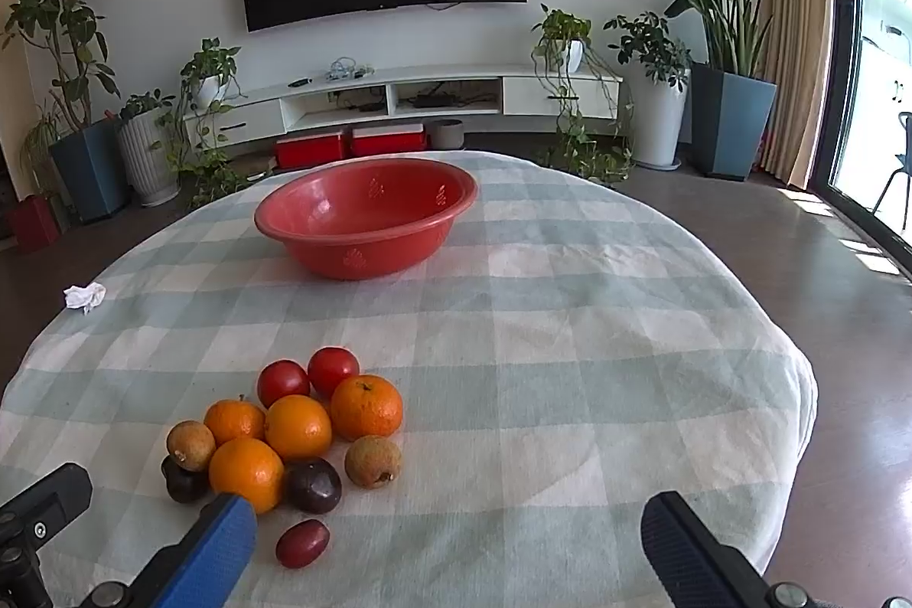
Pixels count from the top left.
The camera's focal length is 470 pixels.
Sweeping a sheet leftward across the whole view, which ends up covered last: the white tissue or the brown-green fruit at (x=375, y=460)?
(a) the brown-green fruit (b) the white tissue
b

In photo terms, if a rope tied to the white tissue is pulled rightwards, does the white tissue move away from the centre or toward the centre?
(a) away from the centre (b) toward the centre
b

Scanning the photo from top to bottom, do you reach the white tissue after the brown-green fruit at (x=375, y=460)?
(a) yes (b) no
b

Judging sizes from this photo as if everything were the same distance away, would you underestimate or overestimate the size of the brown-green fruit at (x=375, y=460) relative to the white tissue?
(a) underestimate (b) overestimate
b

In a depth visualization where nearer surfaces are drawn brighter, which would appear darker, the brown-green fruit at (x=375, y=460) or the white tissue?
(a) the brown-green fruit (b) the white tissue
b

